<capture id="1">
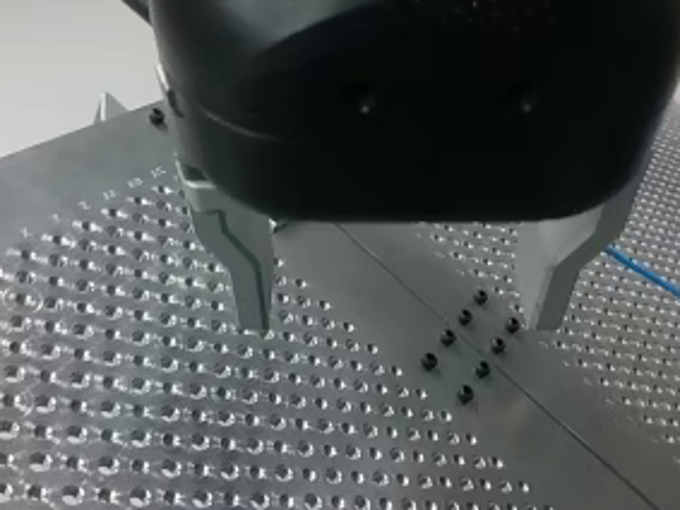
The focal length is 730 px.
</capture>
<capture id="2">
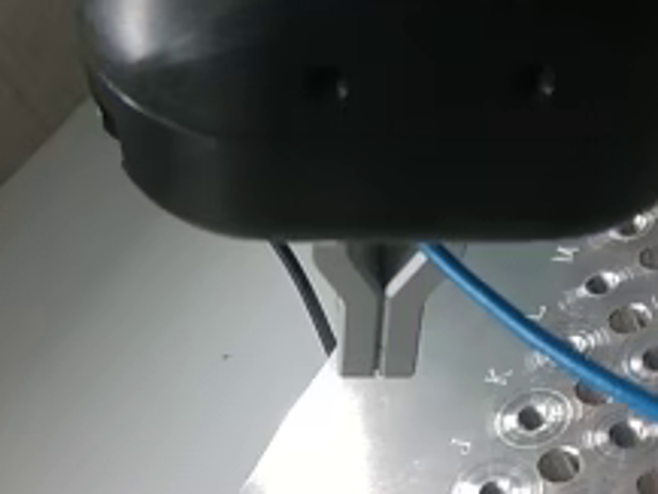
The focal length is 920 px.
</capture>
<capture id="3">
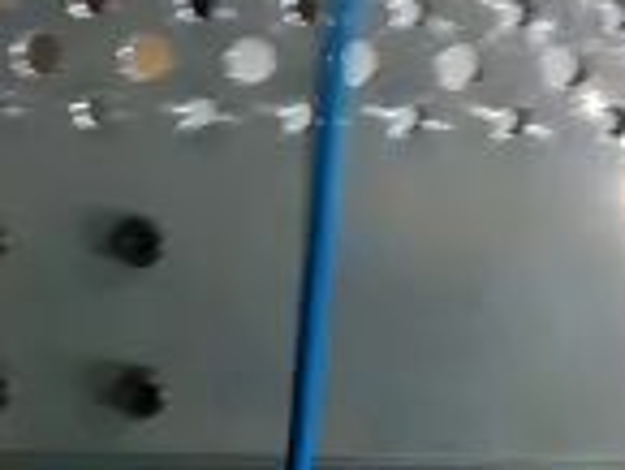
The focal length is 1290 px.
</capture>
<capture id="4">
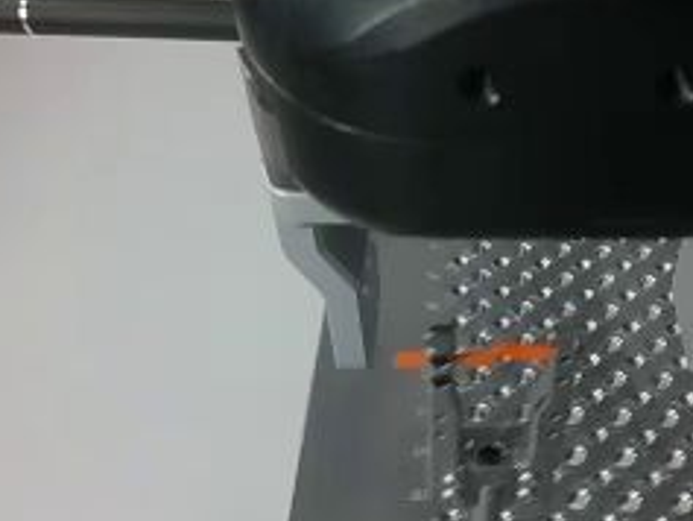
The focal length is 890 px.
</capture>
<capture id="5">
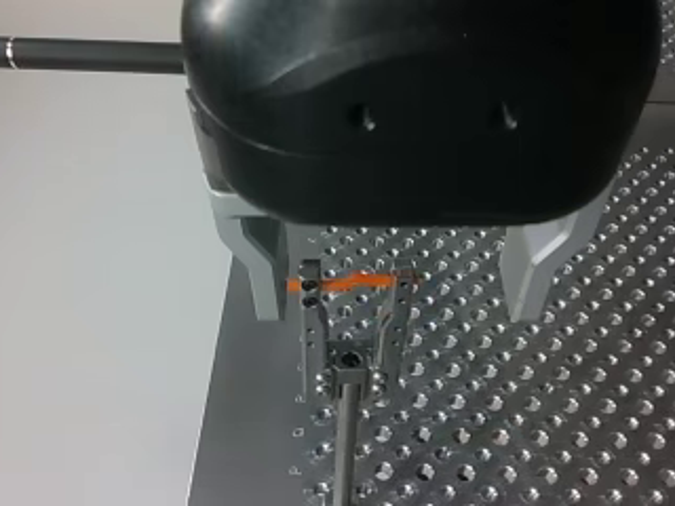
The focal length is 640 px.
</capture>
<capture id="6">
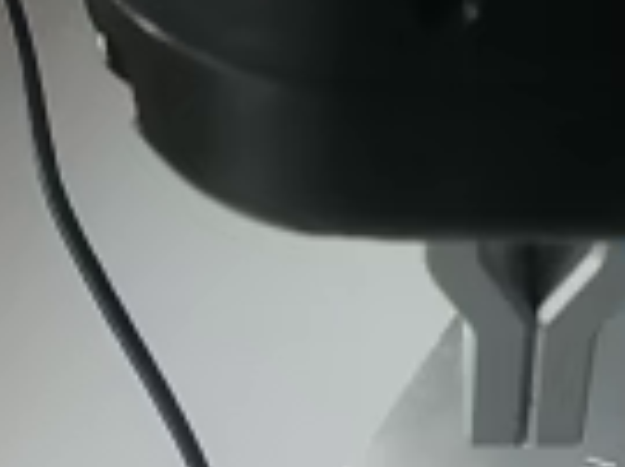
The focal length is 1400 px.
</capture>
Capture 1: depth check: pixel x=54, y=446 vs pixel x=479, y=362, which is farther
pixel x=479, y=362
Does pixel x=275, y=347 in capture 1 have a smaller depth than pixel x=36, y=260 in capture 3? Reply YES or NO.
NO
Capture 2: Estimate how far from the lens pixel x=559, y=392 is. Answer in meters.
0.196
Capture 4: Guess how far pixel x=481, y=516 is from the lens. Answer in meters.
0.230
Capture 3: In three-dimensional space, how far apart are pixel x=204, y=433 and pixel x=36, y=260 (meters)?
0.048
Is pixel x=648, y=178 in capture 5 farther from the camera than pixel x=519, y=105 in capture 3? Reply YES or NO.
YES
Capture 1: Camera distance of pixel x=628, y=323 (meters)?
0.599
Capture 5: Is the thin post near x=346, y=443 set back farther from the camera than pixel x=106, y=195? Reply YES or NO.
NO
